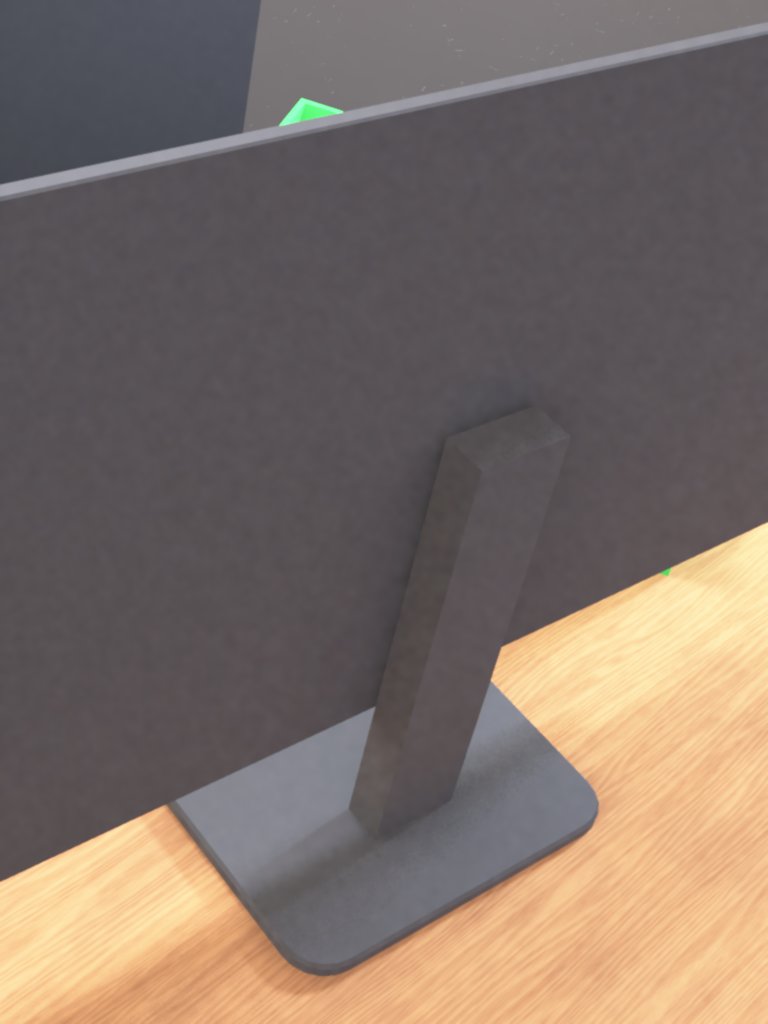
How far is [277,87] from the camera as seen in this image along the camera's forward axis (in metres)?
2.852

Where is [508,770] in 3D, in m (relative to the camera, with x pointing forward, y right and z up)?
(0.958, 0.072, -0.150)

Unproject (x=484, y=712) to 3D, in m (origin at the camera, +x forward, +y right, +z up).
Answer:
(0.989, 0.060, -0.120)

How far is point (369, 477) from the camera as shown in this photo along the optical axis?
72.4cm

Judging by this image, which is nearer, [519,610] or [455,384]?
[455,384]

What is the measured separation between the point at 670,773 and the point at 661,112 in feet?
1.472

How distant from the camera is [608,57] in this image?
65.3 centimetres

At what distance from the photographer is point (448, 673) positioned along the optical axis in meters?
0.832

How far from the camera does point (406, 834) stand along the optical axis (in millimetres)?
911

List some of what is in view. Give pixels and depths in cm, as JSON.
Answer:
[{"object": "monitor", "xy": [366, 467], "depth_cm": 71.8}]

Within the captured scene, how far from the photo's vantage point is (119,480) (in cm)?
62.0

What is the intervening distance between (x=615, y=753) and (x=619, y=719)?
0.094 feet

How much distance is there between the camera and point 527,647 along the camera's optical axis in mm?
1051

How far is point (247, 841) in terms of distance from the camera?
0.888 metres

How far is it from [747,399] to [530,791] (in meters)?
0.255

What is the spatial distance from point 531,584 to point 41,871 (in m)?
0.300

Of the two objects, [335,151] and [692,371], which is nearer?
[335,151]

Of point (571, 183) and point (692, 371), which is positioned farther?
point (692, 371)
